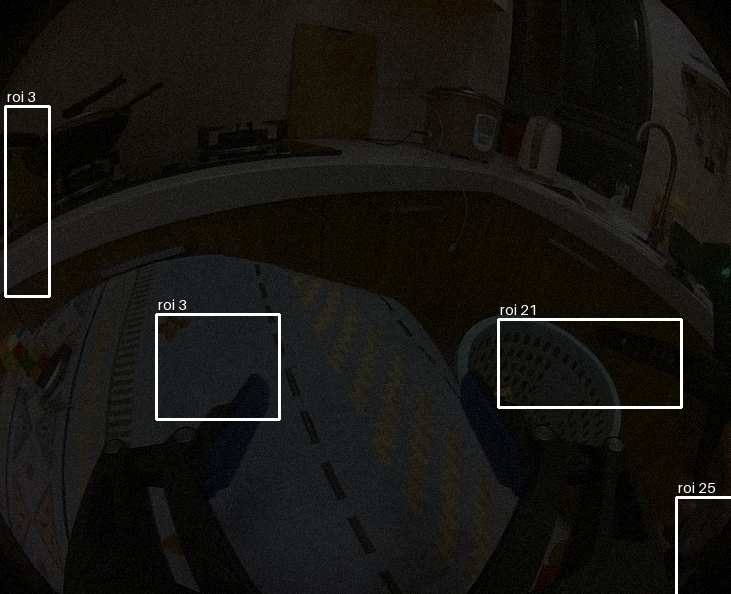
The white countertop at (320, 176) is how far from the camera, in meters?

0.384

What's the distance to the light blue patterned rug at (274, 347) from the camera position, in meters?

0.226

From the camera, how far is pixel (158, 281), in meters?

0.279

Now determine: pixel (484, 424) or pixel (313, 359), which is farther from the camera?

pixel (313, 359)

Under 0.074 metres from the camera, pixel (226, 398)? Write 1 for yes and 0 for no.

0

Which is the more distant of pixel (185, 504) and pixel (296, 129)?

pixel (296, 129)

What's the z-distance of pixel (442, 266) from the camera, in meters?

0.706

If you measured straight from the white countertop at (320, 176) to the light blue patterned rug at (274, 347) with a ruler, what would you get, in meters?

0.276

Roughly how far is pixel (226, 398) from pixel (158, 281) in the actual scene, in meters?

0.205

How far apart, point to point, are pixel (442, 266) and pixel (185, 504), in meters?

0.720

